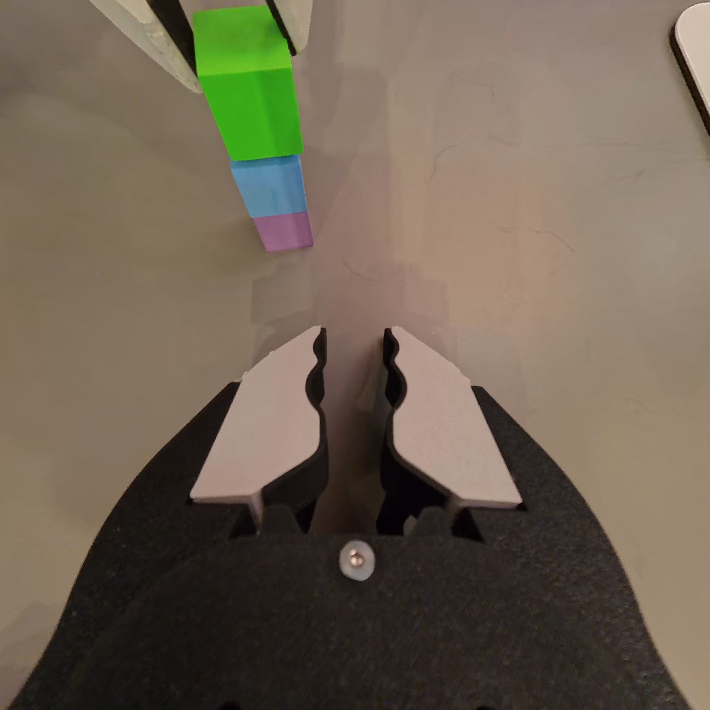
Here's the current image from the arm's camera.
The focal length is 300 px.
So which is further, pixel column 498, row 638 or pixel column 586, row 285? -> Pixel column 586, row 285 lies farther out.
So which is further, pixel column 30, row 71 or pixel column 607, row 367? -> Pixel column 30, row 71 lies farther out.
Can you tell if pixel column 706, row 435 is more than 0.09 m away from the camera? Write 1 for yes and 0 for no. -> 1
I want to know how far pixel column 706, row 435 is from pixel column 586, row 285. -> They're about 0.090 m apart.
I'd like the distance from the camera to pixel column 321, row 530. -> Close to 0.130 m.
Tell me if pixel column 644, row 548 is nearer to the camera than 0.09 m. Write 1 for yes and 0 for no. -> 0
